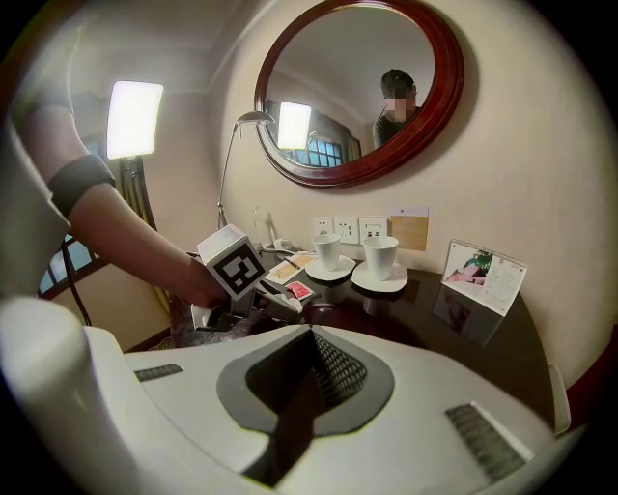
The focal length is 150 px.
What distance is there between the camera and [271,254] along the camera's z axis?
0.66m

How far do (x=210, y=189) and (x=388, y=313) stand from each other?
1436 millimetres

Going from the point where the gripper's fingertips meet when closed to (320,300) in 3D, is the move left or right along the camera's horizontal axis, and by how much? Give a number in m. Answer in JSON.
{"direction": "right", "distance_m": 0.030}

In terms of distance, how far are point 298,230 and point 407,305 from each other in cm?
49.9

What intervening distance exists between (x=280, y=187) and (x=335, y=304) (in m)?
0.54

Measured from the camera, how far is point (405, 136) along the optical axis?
25.7 cm

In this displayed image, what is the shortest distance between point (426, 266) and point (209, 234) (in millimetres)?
1436

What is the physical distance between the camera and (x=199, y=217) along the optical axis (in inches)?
40.52

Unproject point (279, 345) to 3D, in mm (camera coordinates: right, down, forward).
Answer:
(-18, 57, 78)

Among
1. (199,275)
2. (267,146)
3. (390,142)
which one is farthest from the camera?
(267,146)

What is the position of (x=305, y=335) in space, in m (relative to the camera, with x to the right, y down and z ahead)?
(-0.003, 0.061, 0.095)

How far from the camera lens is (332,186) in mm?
437

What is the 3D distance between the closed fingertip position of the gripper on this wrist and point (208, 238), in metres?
0.18

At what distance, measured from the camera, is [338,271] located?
1.365ft

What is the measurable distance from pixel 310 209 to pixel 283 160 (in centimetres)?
23.2

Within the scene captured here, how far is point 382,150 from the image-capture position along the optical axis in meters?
0.30

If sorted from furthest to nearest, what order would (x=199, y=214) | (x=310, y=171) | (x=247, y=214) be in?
(x=199, y=214)
(x=247, y=214)
(x=310, y=171)

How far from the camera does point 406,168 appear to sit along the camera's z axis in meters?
0.30

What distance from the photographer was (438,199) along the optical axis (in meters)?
0.28

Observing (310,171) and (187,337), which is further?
(310,171)

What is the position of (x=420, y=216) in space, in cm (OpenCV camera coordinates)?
(28.8, -8.9, 32.3)

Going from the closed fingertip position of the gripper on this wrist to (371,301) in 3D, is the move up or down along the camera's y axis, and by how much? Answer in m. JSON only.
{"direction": "down", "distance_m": 0.058}

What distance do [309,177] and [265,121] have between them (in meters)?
0.23

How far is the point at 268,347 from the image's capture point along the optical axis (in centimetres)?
7.4

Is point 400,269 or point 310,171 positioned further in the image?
point 310,171

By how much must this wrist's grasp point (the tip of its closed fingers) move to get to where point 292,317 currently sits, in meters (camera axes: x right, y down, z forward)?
(-0.028, 0.076, 0.157)

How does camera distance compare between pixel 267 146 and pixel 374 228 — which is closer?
pixel 374 228
